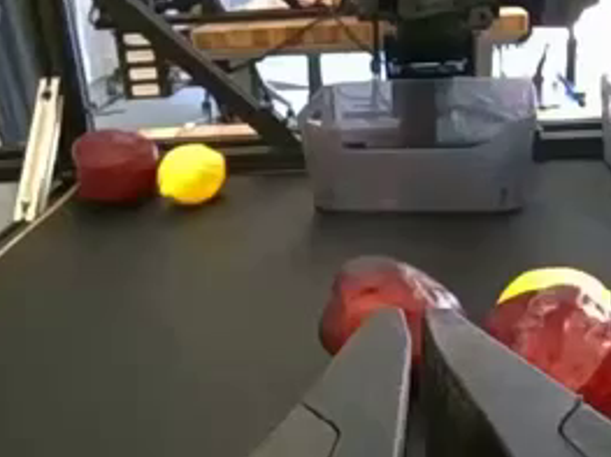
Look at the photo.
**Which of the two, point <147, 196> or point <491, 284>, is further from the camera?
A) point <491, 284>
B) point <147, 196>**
B

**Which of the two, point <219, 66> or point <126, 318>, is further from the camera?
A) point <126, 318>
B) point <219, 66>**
B

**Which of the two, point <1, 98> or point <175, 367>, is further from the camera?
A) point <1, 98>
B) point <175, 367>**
A

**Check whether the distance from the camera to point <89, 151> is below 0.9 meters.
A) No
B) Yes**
B

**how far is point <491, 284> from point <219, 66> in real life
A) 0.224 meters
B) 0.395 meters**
B

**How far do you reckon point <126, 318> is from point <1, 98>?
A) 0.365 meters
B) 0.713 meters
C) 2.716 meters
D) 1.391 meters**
C

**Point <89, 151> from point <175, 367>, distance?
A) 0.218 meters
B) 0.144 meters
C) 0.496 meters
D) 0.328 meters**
D

